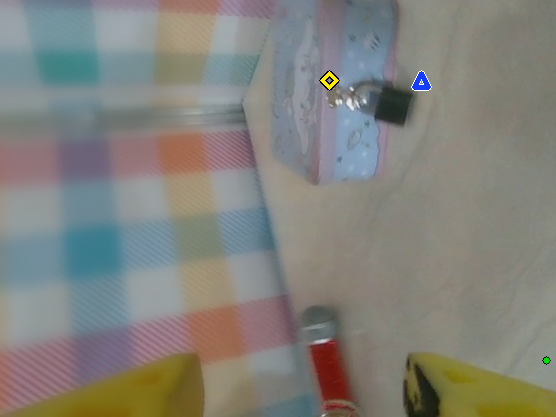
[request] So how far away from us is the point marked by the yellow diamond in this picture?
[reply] 15.9 inches
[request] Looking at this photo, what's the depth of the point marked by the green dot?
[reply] 12.0 inches
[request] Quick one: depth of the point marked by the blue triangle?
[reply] 15.4 inches
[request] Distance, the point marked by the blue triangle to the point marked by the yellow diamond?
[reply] 3.1 inches
